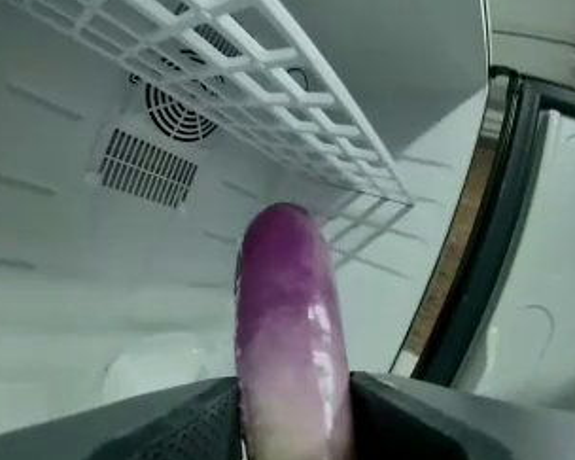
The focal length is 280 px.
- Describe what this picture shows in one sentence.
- A gripper holds a shiny purple and whitish eggplant-like object inside a white fridge-like compartment with a slatted shelf and vents.
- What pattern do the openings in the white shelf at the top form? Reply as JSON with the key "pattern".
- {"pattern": "grid"}
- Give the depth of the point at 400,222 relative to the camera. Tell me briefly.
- About 286 millimetres from the camera.
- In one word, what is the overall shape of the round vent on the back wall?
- Circular
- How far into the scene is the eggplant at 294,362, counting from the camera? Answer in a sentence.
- The camera is 89 millimetres from the eggplant at 294,362.
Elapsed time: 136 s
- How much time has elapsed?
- 136 seconds
